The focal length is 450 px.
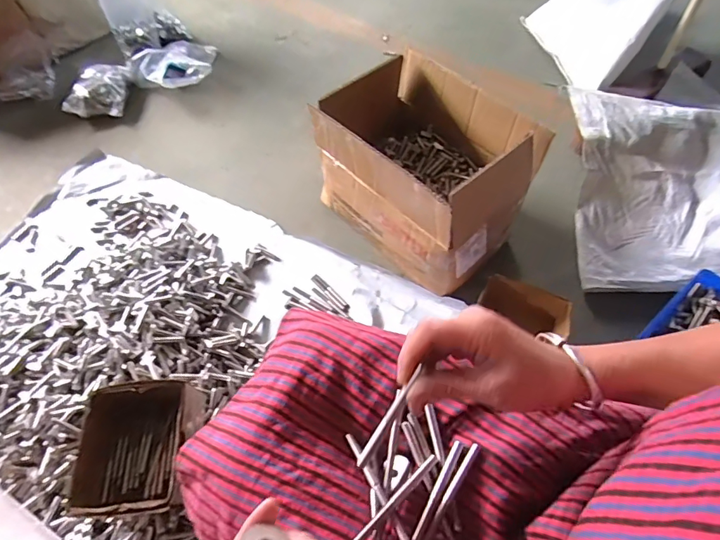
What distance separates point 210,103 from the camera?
1.271 metres

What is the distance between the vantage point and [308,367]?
40.8cm

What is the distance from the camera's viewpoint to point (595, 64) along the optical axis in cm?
122.2

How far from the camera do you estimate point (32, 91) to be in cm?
127.2

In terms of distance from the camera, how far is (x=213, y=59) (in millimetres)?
1332

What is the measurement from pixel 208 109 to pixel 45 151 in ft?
1.383

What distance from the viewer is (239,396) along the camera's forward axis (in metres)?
0.431

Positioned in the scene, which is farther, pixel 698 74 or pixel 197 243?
pixel 698 74

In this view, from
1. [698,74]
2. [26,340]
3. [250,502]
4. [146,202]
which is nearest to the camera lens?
[250,502]

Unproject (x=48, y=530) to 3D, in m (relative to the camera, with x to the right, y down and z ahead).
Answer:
(-0.422, 0.352, 0.630)

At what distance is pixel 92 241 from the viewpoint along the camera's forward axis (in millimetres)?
984

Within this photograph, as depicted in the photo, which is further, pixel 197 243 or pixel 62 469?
pixel 197 243

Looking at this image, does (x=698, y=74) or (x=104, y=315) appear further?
(x=698, y=74)

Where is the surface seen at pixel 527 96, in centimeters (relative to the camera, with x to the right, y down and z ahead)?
(42.0, -43.5, 112.4)

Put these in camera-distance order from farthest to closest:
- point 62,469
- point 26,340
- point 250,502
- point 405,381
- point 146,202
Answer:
1. point 146,202
2. point 26,340
3. point 62,469
4. point 250,502
5. point 405,381

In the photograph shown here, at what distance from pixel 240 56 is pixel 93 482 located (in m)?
1.206

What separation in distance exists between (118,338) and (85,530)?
28.3cm

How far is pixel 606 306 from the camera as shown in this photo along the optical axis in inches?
34.30

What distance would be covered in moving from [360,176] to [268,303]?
303 millimetres

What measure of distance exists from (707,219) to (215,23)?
1.472 metres

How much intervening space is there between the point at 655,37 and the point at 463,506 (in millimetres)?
1274

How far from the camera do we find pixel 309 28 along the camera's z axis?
1424mm

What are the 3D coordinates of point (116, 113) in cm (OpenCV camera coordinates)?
(-64.1, -41.3, 119.4)
